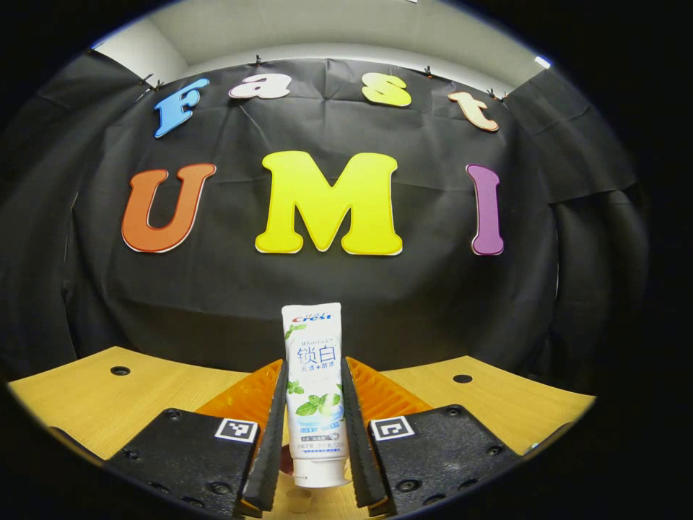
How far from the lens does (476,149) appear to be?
0.621m

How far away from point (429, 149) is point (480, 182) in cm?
18.6

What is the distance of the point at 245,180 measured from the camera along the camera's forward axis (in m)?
0.500

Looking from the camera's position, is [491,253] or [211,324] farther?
[491,253]

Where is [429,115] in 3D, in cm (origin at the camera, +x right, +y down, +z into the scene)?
(30.5, -55.4, 60.3)

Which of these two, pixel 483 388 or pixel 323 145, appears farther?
pixel 323 145

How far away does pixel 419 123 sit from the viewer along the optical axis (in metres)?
0.590

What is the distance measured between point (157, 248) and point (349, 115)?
2.166 feet

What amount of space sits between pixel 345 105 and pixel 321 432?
0.783 metres

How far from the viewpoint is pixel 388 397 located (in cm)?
8.3

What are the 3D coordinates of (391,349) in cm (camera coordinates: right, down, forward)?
(12.0, 25.4, 53.5)

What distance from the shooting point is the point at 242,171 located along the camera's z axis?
501 mm

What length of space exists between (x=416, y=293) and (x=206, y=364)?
21.60 inches

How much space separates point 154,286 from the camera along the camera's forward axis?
404mm

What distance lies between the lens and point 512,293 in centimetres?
59.2

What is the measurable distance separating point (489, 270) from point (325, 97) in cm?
75.5

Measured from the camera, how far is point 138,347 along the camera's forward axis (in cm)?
37.4

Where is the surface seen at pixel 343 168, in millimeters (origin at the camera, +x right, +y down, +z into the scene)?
(-2, -256, 531)

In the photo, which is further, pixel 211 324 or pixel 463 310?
pixel 463 310

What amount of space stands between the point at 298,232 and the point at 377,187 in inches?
9.01

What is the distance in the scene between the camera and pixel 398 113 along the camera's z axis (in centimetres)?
57.7
